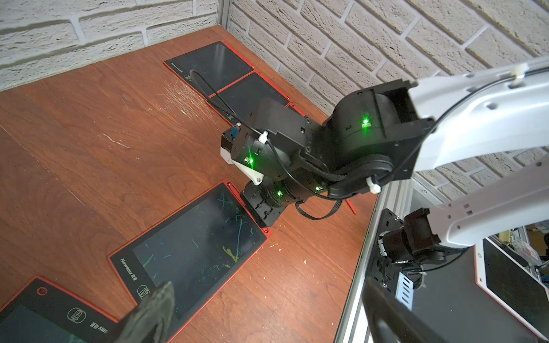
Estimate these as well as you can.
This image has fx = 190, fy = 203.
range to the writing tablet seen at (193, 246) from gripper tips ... 0.267 metres
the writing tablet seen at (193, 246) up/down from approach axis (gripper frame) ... 0.155 metres down
